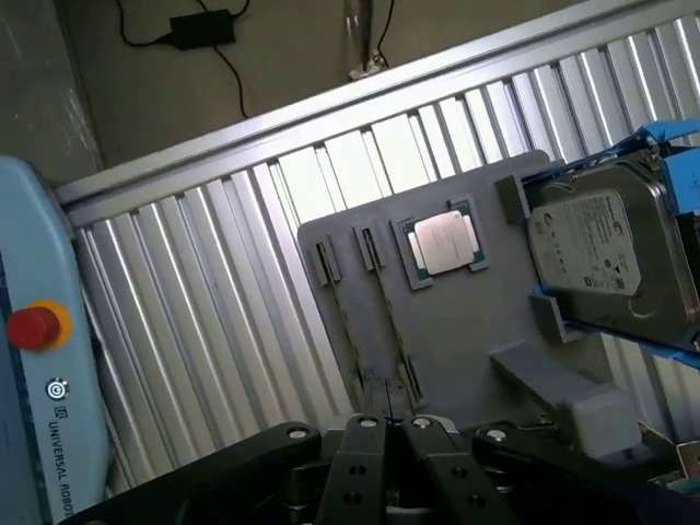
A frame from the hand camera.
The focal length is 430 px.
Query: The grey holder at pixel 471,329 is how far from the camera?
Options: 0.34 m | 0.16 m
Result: 0.34 m
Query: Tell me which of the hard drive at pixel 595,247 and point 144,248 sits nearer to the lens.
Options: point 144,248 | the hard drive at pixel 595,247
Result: the hard drive at pixel 595,247
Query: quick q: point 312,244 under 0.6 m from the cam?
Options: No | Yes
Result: Yes
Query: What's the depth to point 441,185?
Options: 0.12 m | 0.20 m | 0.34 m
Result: 0.34 m
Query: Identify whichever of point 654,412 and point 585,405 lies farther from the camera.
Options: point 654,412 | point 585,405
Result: point 654,412
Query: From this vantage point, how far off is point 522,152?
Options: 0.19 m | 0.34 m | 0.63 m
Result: 0.34 m
